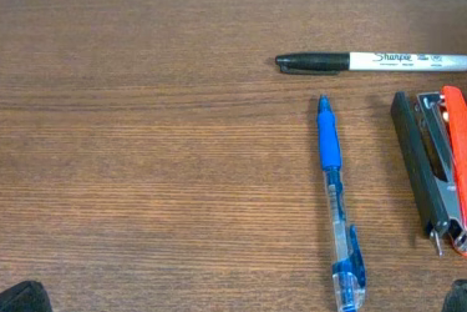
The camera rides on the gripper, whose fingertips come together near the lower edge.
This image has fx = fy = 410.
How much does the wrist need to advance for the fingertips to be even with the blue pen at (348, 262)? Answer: About 87 millimeters, forward only.
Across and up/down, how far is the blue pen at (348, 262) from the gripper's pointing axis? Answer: You'd move 49 millimeters to the right and 63 millimeters down.
